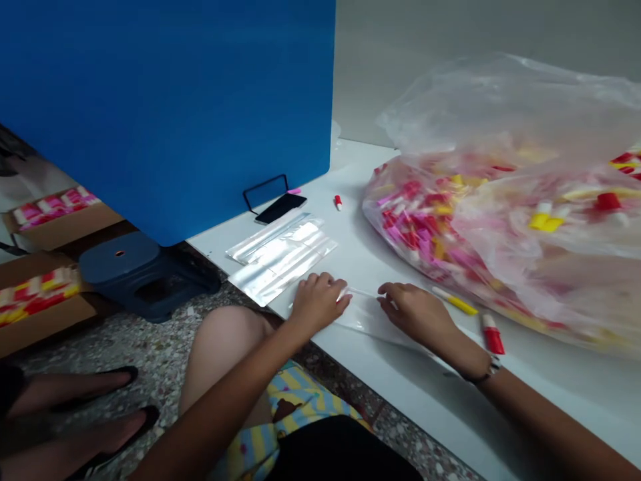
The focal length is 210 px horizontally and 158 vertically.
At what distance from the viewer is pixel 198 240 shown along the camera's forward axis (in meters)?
0.506

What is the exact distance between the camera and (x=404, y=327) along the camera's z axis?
0.936 feet

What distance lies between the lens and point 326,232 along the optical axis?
52.1 centimetres

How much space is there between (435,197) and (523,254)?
179mm

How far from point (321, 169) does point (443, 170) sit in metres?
0.357

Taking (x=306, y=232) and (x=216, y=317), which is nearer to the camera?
(x=216, y=317)

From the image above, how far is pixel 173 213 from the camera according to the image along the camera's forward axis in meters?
0.482

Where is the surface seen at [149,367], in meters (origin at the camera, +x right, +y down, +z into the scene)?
(-0.728, 0.715, 0.825)

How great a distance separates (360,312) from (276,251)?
0.218 m

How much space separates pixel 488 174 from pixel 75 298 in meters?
1.441

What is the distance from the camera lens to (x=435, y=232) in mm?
376

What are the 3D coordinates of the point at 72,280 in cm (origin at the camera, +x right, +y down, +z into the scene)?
(-110.2, 23.4, 83.1)

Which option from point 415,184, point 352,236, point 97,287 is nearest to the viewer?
point 415,184

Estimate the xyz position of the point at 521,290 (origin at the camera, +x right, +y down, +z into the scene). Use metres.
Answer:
(0.265, 0.089, 0.307)

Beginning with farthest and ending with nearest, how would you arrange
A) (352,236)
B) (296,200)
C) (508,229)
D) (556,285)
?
(296,200) → (352,236) → (508,229) → (556,285)

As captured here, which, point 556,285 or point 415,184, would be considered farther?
point 415,184

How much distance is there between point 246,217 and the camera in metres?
0.559

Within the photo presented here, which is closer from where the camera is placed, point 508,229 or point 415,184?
point 508,229

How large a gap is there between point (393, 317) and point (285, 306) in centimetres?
18.4

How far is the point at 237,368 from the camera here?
0.266 m

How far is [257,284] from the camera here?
392 millimetres

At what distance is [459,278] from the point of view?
1.212ft

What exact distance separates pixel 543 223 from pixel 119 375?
1.400 m
